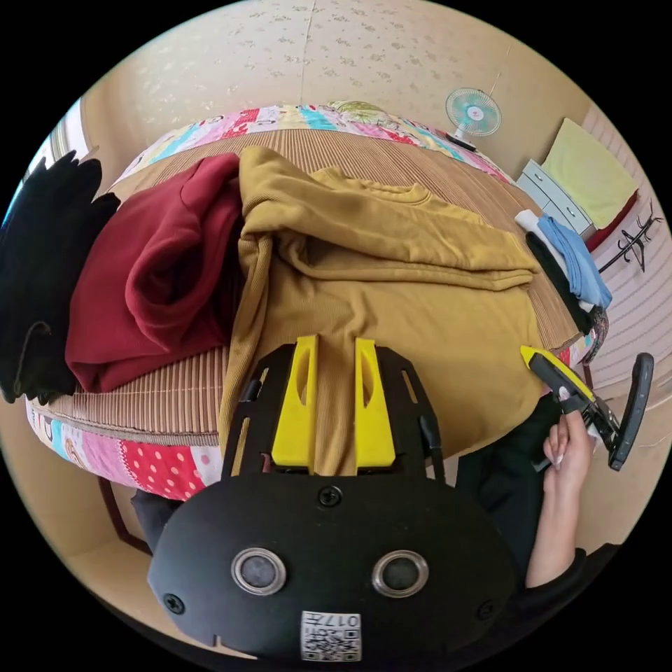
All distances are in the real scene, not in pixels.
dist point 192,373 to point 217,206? About 7.2in
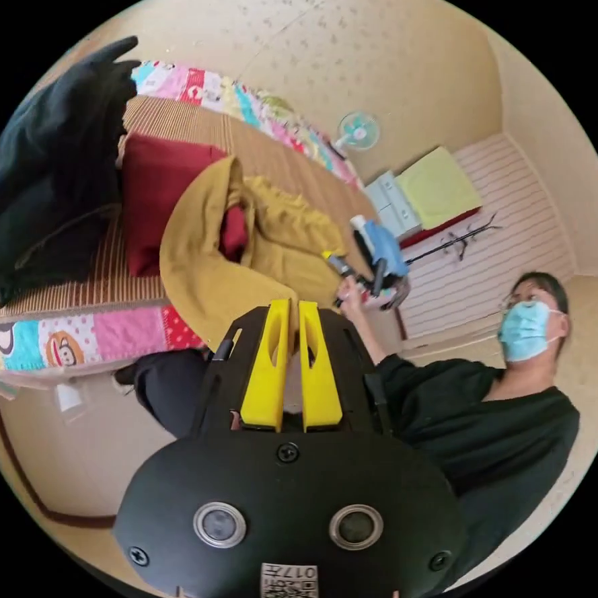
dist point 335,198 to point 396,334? About 108.0in
